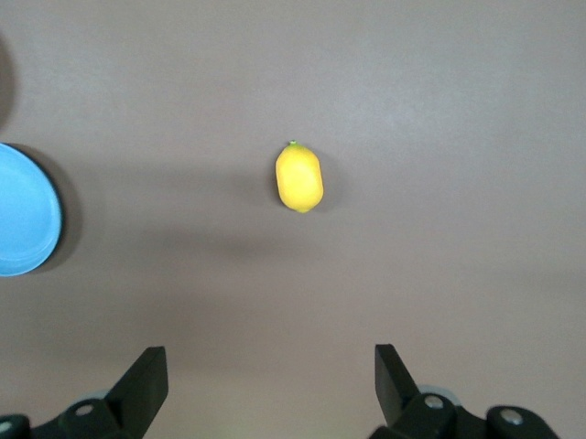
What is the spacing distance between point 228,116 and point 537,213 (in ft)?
1.459

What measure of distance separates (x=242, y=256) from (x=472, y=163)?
34.6cm

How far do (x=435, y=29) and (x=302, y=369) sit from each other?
1.695 feet

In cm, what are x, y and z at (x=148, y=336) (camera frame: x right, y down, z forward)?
(-23.3, 18.4, 56.1)

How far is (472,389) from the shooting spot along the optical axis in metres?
0.554

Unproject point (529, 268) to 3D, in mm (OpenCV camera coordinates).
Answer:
(337, 68, 504)

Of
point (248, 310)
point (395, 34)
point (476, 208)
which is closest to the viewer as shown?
point (395, 34)

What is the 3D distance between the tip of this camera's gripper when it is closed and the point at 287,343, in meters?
0.409

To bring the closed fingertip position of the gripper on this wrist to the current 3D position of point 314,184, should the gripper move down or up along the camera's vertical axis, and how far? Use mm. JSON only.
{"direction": "up", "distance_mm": 105}

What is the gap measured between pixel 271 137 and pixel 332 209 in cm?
13.1

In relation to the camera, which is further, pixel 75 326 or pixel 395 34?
pixel 75 326

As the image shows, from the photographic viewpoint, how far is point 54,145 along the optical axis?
0.496 m

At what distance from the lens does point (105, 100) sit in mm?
478

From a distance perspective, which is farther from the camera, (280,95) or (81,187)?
(81,187)

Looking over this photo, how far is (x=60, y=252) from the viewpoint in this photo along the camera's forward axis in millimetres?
534

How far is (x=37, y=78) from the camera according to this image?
0.476 meters

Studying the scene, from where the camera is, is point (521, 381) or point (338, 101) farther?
point (521, 381)

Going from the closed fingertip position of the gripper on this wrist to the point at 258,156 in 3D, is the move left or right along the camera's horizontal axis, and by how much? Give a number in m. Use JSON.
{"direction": "left", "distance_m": 0.039}

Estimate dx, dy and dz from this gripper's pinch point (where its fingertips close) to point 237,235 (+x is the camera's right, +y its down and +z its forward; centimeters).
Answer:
(-7.3, -3.9, 35.1)

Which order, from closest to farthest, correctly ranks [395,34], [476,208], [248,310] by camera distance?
[395,34] → [476,208] → [248,310]

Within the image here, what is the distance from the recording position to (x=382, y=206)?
1.622 ft

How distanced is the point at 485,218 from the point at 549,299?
162 millimetres

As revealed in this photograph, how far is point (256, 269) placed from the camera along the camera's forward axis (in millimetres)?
525

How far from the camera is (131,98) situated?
1.563 ft

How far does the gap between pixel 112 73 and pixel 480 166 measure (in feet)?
1.672

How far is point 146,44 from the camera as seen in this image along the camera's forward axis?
460 mm

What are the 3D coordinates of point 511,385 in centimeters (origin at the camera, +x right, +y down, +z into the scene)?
(33.9, 25.8, 55.0)
